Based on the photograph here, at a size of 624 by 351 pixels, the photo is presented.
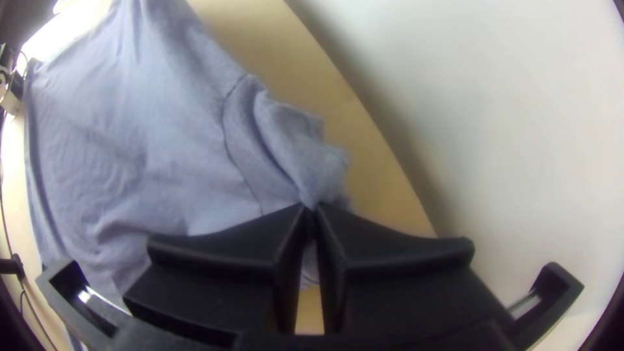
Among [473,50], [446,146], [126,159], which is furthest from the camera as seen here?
[446,146]

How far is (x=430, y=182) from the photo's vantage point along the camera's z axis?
51.0cm

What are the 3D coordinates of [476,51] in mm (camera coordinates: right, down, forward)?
(297, -176, 294)

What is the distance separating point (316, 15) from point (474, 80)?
1.559 feet

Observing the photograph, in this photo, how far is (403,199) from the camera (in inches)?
12.96

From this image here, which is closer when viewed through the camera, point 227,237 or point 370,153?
point 227,237

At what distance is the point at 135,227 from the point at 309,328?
255 millimetres

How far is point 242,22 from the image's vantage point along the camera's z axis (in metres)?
0.342

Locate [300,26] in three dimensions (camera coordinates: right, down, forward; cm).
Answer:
(-2.3, -23.6, 38.3)

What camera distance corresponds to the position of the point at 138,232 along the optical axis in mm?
203

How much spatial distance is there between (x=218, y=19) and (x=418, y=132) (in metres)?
0.491

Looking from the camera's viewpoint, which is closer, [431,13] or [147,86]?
[147,86]

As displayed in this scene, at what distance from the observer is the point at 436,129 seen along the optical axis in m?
0.443

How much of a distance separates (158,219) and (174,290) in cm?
25.1

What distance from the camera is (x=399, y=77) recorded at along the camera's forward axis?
0.469m

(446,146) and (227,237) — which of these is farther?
(446,146)

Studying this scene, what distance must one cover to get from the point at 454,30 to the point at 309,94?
0.303 meters

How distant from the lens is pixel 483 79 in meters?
0.307

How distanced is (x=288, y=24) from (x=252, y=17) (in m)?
0.070

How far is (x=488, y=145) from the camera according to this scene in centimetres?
34.6

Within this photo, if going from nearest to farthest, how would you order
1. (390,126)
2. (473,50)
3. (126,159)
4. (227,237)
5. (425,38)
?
(227,237)
(126,159)
(473,50)
(425,38)
(390,126)

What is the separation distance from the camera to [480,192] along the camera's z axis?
15.57 inches

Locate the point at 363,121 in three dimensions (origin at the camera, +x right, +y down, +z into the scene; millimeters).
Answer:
(81, -44, 351)
